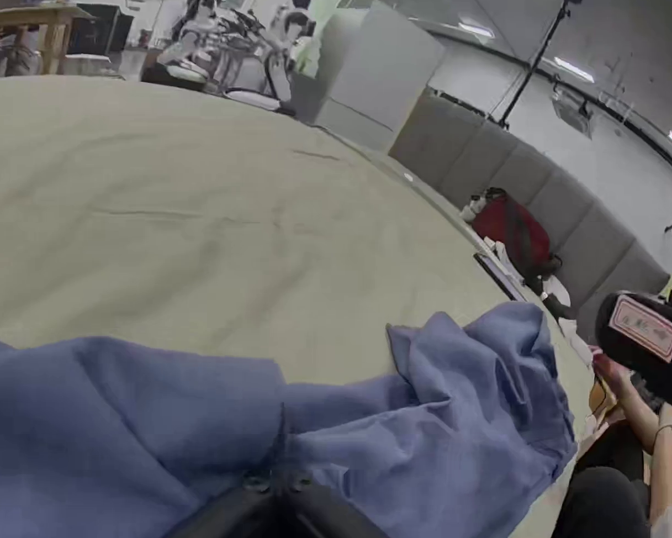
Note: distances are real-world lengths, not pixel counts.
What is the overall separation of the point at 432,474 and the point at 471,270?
0.474 m

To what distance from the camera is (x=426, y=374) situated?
158 millimetres

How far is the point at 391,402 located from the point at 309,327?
69 mm

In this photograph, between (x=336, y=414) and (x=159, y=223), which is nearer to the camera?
(x=336, y=414)

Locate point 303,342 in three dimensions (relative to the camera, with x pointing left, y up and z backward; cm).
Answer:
(1.8, -4.2, -17.4)

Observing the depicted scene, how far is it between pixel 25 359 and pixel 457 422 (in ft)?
0.572

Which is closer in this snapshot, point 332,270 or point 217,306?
point 217,306

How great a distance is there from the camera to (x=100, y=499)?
0.055 meters

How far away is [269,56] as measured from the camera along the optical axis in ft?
8.131

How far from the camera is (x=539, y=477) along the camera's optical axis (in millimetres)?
132

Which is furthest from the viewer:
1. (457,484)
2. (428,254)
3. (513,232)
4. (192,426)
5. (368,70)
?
(368,70)

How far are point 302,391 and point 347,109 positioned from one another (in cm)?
345.6

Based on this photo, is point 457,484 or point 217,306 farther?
point 217,306

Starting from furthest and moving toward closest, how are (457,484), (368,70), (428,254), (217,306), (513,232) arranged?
(368,70) > (513,232) > (428,254) > (217,306) > (457,484)

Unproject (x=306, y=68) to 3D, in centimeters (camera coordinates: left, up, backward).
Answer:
(22.1, 224.5, -309.3)

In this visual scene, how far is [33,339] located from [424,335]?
0.204 meters

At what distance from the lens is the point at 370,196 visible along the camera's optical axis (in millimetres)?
544

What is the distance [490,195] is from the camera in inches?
36.03

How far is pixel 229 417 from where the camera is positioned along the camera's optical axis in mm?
90

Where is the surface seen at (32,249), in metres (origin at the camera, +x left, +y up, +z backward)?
(0.165, 0.021, -0.120)

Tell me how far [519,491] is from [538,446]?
0.034 m

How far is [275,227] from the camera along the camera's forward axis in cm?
27.0

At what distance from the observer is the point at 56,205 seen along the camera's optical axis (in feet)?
0.513
